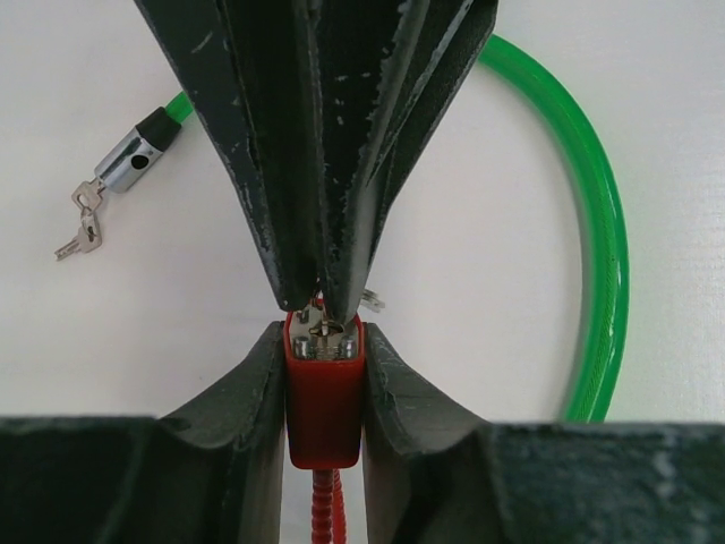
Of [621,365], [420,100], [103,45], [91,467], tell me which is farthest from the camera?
[103,45]

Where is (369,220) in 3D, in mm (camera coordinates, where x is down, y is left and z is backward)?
(-9, -1, -89)

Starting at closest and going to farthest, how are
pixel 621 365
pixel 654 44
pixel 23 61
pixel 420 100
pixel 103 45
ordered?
1. pixel 420 100
2. pixel 621 365
3. pixel 654 44
4. pixel 103 45
5. pixel 23 61

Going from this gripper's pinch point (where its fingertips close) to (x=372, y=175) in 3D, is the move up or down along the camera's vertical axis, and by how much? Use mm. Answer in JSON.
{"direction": "up", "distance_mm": 34}

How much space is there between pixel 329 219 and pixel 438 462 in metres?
0.05

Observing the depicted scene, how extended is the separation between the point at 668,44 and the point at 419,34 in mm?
194

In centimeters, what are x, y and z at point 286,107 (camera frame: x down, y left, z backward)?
(-2.7, 1.2, -7.8)

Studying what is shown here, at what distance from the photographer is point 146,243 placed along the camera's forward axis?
0.28m

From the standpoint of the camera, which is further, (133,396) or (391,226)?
(133,396)

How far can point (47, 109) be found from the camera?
0.36 metres

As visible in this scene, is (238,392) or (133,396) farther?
(133,396)

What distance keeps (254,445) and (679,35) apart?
0.23 metres

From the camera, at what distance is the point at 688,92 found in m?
0.20

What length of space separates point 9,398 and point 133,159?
17.2 cm

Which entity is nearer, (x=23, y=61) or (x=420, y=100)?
(x=420, y=100)

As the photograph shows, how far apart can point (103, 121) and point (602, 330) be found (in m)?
0.33

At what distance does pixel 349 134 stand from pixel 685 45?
0.654ft

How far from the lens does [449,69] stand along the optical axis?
0.263ft

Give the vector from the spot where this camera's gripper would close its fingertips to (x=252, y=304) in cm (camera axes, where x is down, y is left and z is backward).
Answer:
(-0.1, 4.6, -9.8)

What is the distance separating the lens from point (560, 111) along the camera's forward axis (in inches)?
8.22

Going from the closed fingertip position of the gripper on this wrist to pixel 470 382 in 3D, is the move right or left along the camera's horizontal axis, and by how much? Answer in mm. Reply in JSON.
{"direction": "right", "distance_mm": 55}

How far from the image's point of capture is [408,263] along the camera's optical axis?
8.77 inches

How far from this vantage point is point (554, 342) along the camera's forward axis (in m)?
0.19

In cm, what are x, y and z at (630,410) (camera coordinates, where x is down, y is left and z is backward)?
(5.0, -9.6, -17.9)

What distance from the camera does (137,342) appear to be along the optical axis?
26.8cm

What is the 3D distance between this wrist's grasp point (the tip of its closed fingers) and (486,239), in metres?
0.10

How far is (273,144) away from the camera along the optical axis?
0.08m
